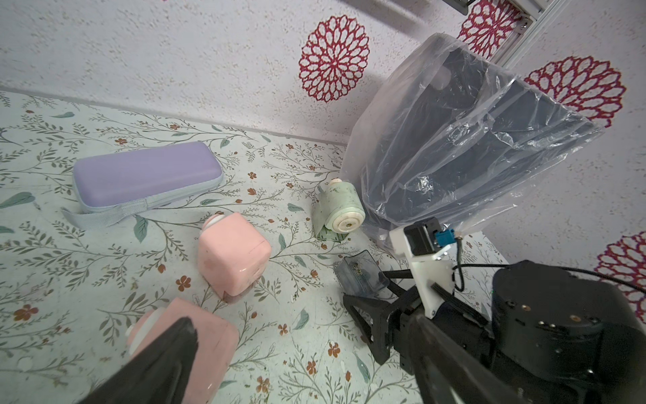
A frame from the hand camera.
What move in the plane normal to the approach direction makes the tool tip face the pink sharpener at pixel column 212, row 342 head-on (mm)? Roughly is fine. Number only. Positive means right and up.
[-72, -79]
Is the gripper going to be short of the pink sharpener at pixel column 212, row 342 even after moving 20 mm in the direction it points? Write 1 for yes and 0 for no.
1
